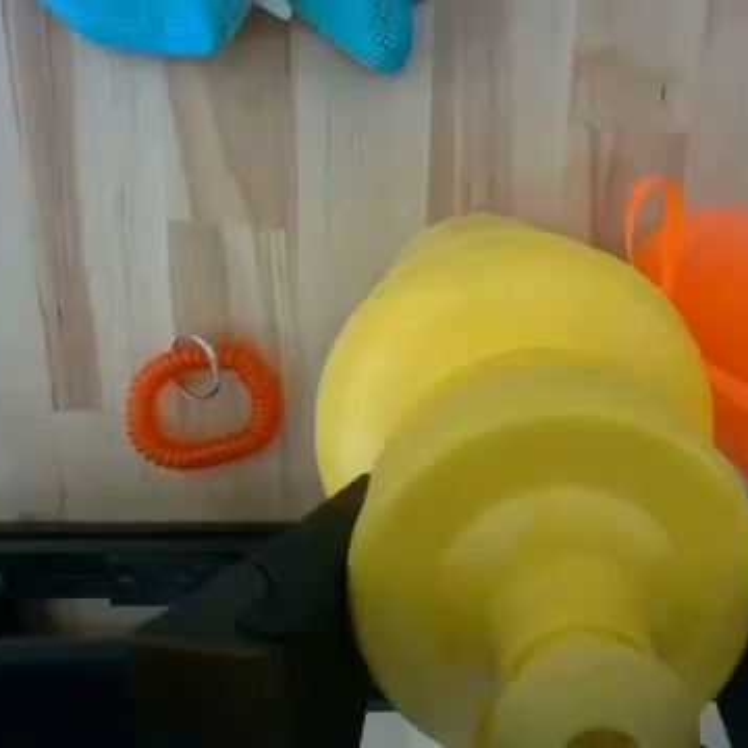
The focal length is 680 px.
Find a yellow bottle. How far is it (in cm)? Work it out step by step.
Position in the image: (557, 553)
Edges: (355, 530), (714, 450)
Size in the image = √((714 − 355)² + (530 − 450)²) = 368 px
Real size ≈ 3.9 cm
Distance = focal length × real size ÷ size in the image = 680 × 3.9 ÷ 368 = 7.2 cm
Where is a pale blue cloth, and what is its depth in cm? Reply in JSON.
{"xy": [165, 38], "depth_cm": 19.8}
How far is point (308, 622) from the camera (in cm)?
6.5
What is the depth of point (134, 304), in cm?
23.1
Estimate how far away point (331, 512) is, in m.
0.089
